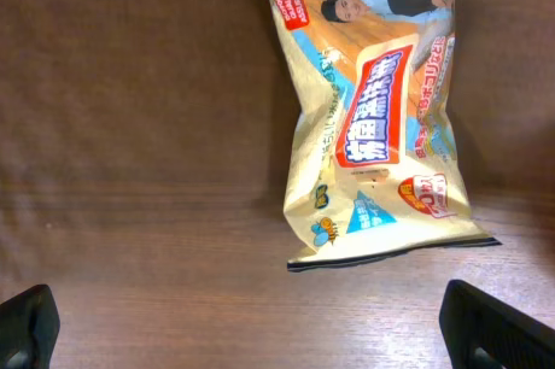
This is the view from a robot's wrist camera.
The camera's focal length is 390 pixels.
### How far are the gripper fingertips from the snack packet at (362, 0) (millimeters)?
194 millimeters

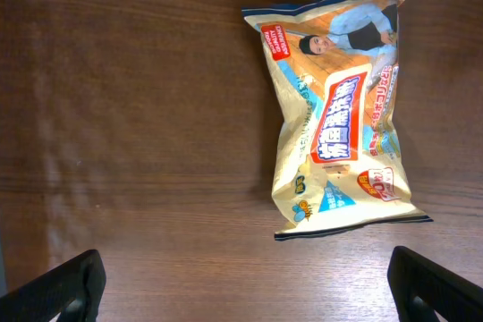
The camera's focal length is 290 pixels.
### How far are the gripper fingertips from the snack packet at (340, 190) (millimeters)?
180 millimeters

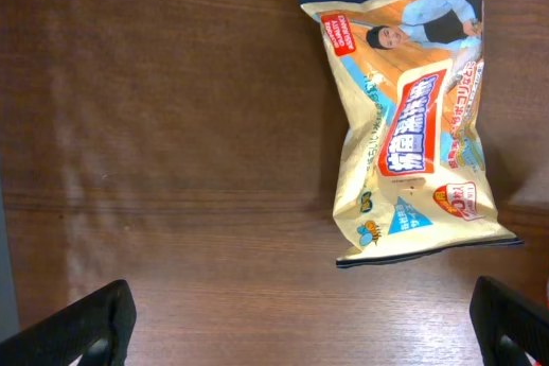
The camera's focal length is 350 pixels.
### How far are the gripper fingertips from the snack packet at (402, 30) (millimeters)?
194 millimeters

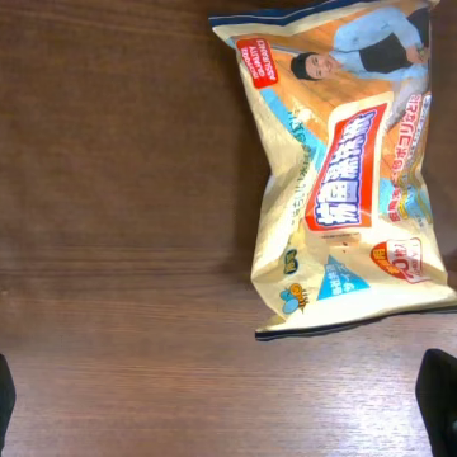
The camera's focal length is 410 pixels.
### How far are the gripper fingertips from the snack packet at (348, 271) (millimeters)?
177 millimeters

